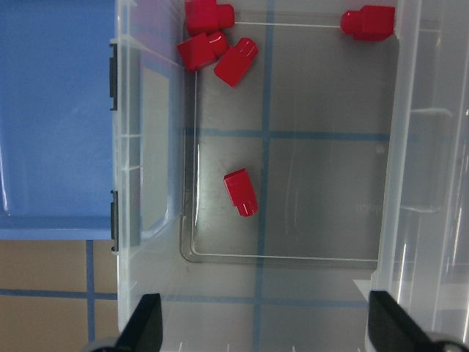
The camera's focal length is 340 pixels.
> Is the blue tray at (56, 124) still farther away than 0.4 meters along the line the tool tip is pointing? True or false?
false
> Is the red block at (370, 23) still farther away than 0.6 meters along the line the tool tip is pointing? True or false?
false
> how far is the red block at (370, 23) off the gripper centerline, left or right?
0.140 meters to the right
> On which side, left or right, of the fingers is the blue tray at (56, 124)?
left
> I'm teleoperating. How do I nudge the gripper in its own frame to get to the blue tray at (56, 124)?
0.250 meters to the left, 0.094 meters up and 0.293 meters forward
